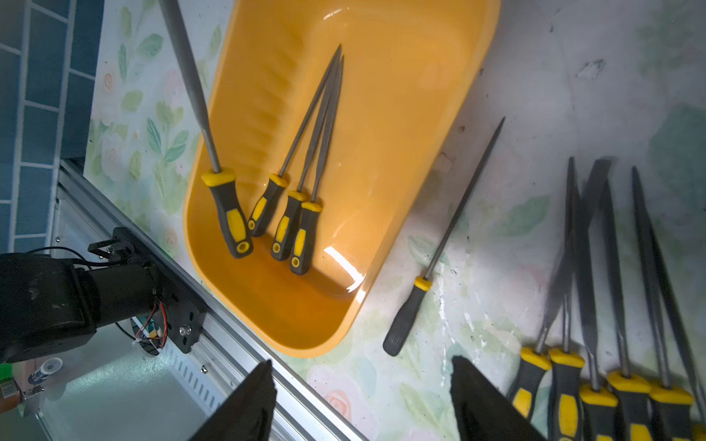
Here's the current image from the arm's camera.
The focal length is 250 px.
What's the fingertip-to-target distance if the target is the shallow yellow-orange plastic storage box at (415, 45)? Around 0.20 m
